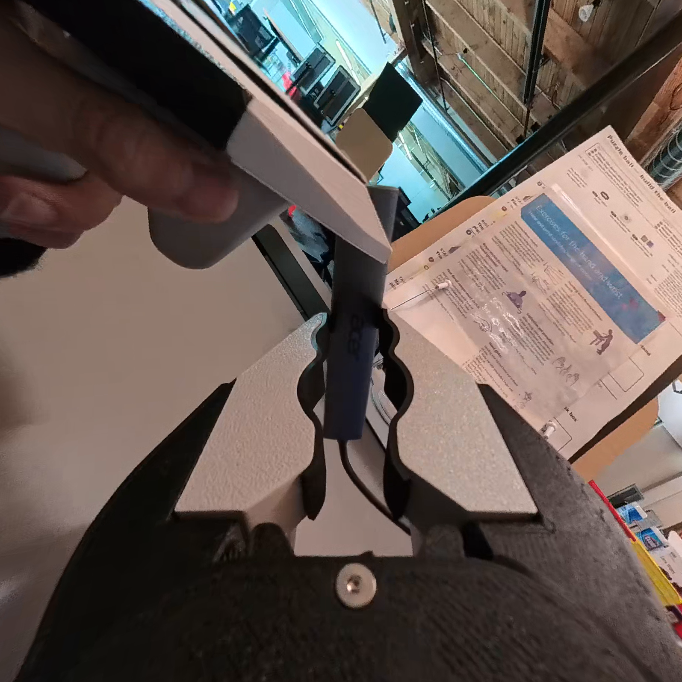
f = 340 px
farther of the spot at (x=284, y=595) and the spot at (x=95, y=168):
the spot at (x=95, y=168)
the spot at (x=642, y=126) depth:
282 centimeters
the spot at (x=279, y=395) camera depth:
9 centimeters
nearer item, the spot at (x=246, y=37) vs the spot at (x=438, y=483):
the spot at (x=438, y=483)
